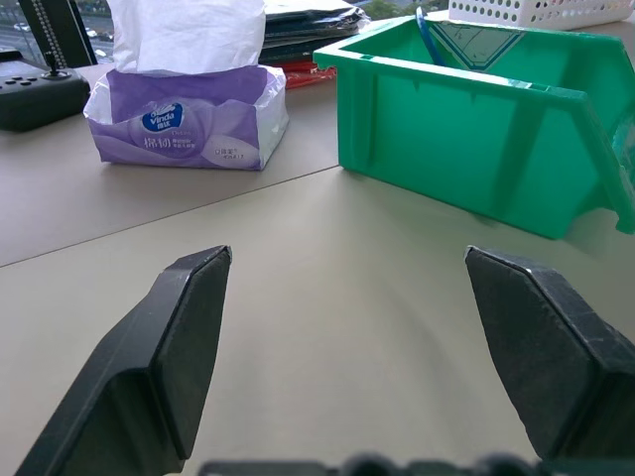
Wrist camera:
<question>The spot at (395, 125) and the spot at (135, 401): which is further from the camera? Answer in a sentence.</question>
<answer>The spot at (395, 125) lies farther out.</answer>
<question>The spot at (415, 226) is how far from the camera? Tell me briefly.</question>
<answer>About 230 mm.</answer>
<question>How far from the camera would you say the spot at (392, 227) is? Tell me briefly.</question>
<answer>About 230 mm from the camera.</answer>
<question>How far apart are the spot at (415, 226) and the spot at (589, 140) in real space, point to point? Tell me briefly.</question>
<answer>Estimated: 94 mm.</answer>
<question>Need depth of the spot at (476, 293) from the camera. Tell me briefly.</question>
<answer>99 mm or so.</answer>
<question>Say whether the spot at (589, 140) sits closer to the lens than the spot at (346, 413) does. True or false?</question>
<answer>False</answer>
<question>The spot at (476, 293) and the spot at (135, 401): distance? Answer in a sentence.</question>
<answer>The distance is about 80 mm.</answer>
